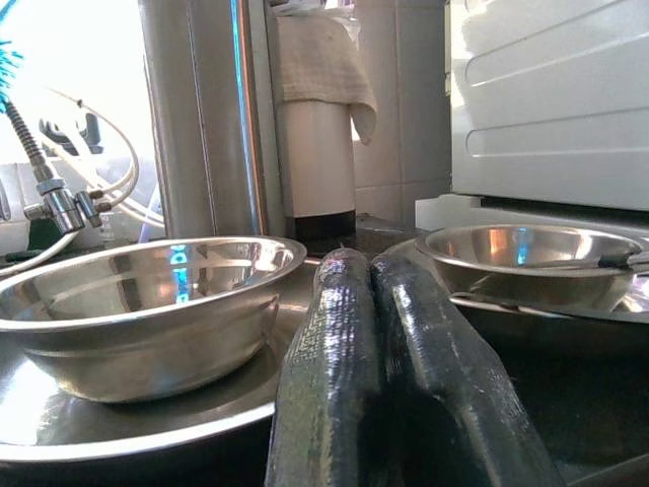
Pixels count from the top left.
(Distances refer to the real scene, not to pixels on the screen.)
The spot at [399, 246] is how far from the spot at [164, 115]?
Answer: 22.3 centimeters
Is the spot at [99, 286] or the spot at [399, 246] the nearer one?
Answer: the spot at [99, 286]
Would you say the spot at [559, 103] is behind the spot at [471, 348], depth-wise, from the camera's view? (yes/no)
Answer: yes
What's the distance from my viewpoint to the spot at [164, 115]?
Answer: 33.5 centimeters
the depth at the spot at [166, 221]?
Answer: 35.6 centimeters
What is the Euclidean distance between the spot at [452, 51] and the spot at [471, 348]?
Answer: 55.5 centimeters
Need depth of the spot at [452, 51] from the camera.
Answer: 52.9 centimeters
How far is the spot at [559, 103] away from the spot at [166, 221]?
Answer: 39.1 centimeters
